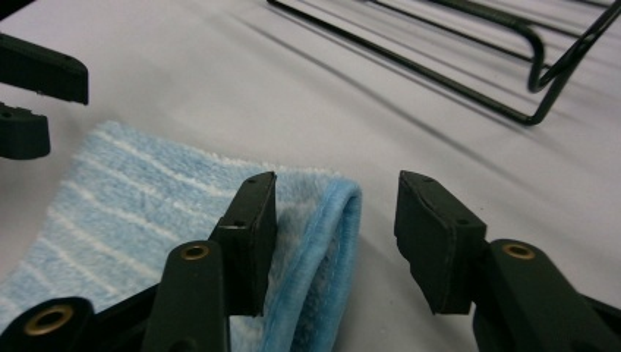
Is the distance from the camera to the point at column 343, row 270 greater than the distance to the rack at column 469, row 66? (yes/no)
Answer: No
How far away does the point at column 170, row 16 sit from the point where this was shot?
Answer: 26.4 cm
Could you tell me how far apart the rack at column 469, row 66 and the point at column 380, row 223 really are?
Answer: 9.8 cm
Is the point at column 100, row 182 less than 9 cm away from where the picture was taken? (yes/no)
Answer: No
